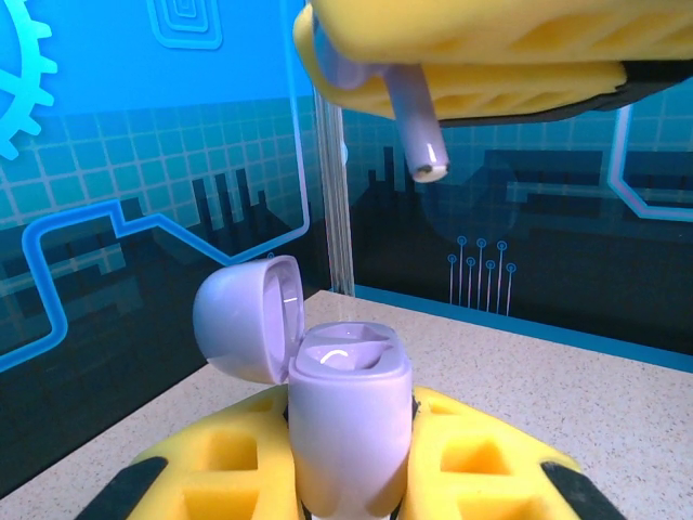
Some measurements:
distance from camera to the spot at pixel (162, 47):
567 mm.
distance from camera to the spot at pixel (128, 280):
571 mm.
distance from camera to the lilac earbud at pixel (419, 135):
60 mm.
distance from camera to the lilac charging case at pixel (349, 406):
63 mm.
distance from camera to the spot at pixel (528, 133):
659 mm.
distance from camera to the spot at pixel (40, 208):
476 mm.
